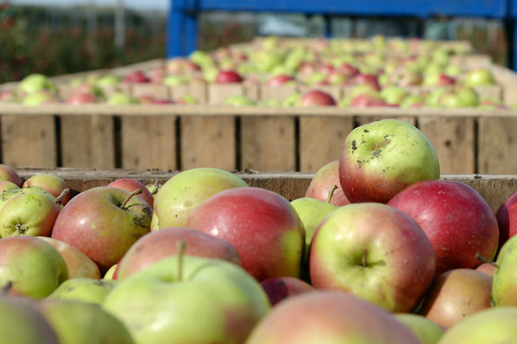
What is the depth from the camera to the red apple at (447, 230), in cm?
61.4
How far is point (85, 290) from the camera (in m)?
0.497
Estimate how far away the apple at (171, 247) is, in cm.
48.6
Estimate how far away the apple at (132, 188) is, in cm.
73.7
